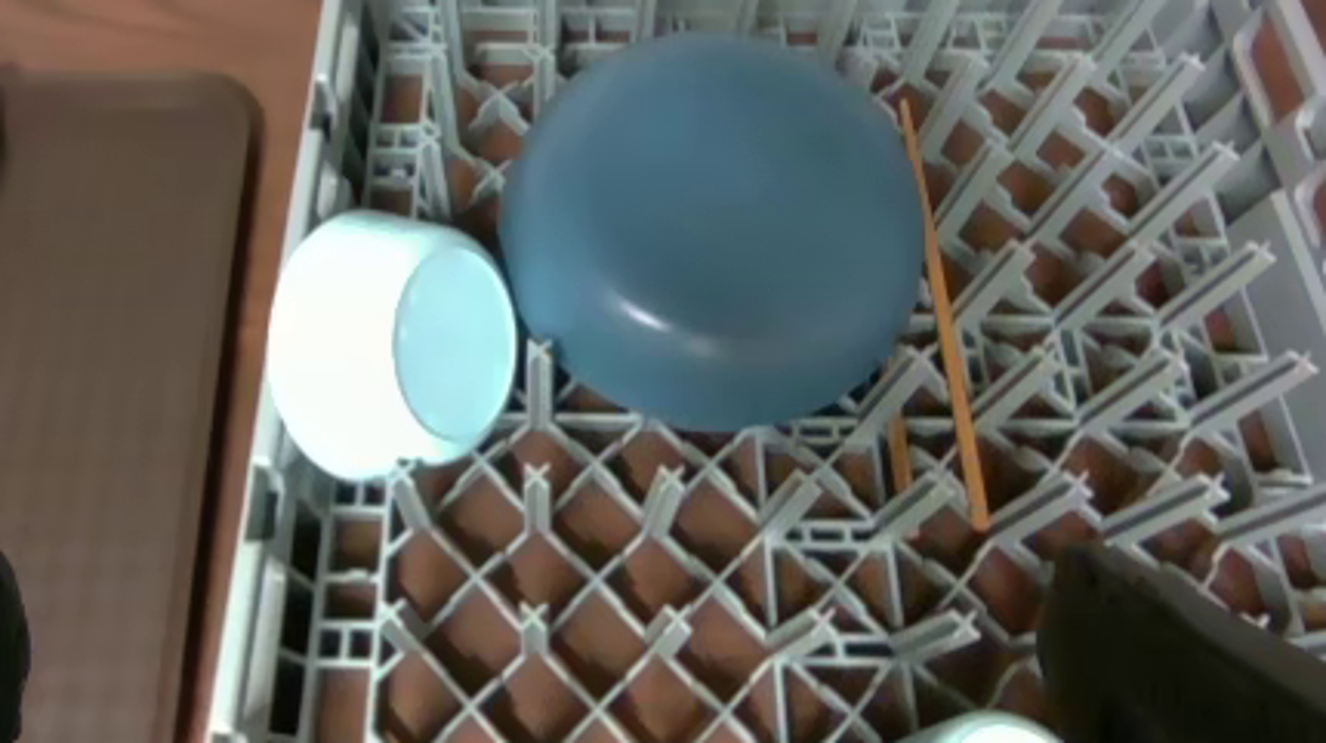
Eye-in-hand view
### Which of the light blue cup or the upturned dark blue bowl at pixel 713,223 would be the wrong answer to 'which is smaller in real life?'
the upturned dark blue bowl

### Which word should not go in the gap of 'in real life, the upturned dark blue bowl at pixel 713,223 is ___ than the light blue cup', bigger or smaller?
smaller

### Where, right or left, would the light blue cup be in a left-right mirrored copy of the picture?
right

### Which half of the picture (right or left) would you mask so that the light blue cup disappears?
left

